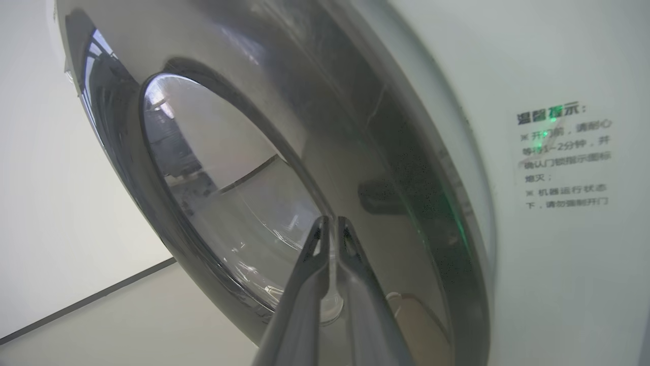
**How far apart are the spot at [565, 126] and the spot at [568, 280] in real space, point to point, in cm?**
Roughly 6.2 cm.

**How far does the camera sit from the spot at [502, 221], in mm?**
Around 96 mm.

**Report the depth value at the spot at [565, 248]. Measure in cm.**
I'd say 9.0 cm.

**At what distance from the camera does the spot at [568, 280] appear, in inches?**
It's about 3.7 in away.

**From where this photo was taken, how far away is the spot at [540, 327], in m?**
Looks like 0.109 m.

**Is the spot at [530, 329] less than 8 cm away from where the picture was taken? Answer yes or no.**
No

